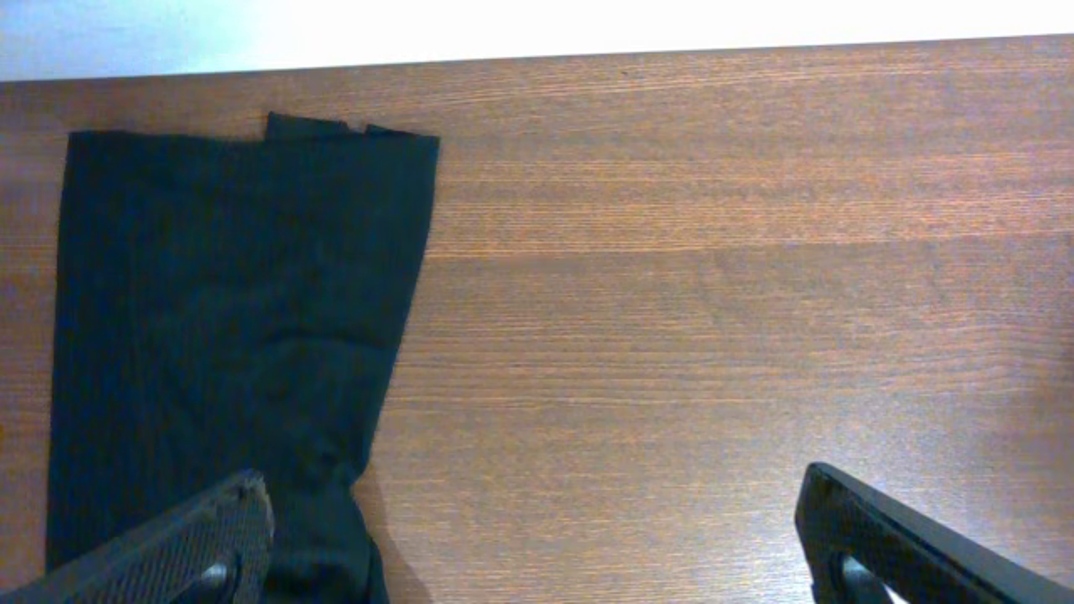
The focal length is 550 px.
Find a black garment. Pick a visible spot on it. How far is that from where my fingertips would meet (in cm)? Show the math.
Where the fingertips would meet: pixel (533, 495), depth ≈ 9.5 cm
Black garment: pixel (244, 244), depth ≈ 37.7 cm
Ahead = object depth − fingertip depth = 37.7 − 9.5 = 28.2 cm
Right of the fingertips ≈ -20.4 cm
Down from the fingertips ≈ -7.4 cm
Distance = √(ahead² + right² + down²) = √(28.2² + (-20.4)² + (-7.4)²) = 35.6 cm
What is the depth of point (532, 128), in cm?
39.2
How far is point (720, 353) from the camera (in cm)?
36.8
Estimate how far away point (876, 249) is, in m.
0.38
